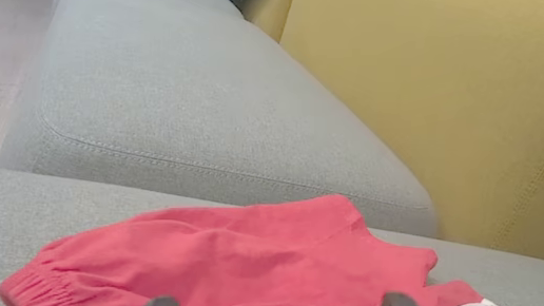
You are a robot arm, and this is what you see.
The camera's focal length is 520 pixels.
Operator: Looking at this photo, what's the depth of the surface at <66, 206>? Give it in centimeters.
Robot: Approximately 34.7 cm.
Operator: whether the surface at <512, 276> is farther from the viewer than the surface at <261, 90>
Robot: no
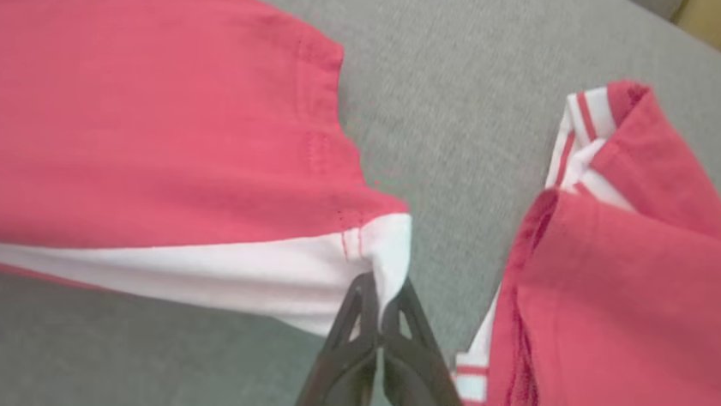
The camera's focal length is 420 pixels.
Operator: Looking at this photo, what's the depth of the surface at <199, 0>? Give it in centimeters.
Robot: Approximately 19.7 cm.
Operator: whether the surface at <685, 338> is farther from the viewer than the surface at <607, 42>
Robot: no
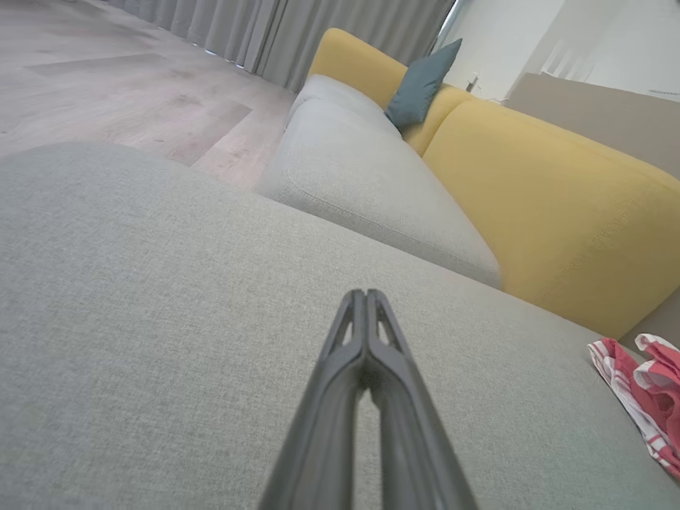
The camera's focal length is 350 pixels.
Operator: Looking at this photo, what's the depth of the surface at <28, 270>? Give it in centimeters.
Robot: Approximately 22.2 cm.
Operator: whether the surface at <9, 46> is farther from the viewer than the surface at <343, 242>
Robot: yes
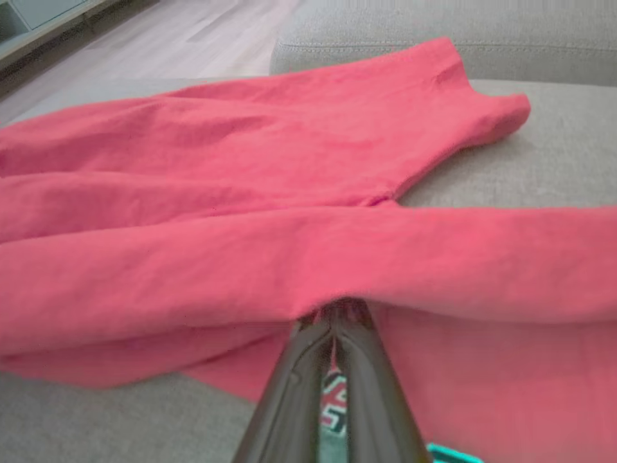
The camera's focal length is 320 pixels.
Operator: Looking at this photo, what's the depth of the surface at <190, 417>? Give it in centimeters.
Robot: Approximately 10.3 cm.
Operator: whether the surface at <326, 79> is farther from the viewer than the surface at <141, 355>
Robot: yes
